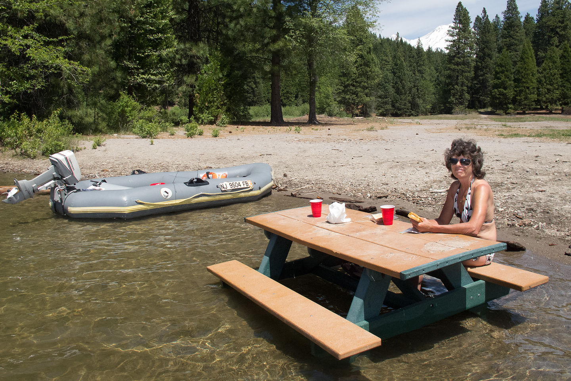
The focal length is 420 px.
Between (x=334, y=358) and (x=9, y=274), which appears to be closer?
(x=334, y=358)

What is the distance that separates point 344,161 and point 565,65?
1648 inches

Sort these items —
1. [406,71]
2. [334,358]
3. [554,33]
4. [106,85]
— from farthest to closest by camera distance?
[406,71] > [554,33] > [106,85] > [334,358]

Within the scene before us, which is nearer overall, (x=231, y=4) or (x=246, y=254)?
(x=246, y=254)

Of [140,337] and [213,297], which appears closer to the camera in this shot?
[140,337]

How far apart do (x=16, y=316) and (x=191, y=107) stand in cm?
2218

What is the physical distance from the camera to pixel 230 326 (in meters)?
3.59

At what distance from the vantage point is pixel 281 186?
9656 millimetres

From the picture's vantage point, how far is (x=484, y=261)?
134 inches

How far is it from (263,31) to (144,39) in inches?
237

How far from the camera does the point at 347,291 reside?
4.40 metres

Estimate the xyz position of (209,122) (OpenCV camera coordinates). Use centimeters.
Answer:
(-414, -373, 2317)

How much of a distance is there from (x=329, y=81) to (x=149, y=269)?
44.1 metres

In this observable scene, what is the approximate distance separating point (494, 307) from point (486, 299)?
402 millimetres

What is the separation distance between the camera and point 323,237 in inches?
132

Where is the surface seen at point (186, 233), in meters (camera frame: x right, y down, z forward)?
(-1.51, 0.65, 6.45)

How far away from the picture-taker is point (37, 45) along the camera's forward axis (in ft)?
49.0

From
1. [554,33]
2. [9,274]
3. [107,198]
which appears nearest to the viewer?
[9,274]

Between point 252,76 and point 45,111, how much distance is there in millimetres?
13319

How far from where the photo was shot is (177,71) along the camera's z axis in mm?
24391

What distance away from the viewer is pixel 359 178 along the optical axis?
9156mm

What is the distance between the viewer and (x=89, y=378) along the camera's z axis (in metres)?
2.92

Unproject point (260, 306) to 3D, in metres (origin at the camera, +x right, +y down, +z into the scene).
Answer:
(-0.24, 1.10, 4.00)
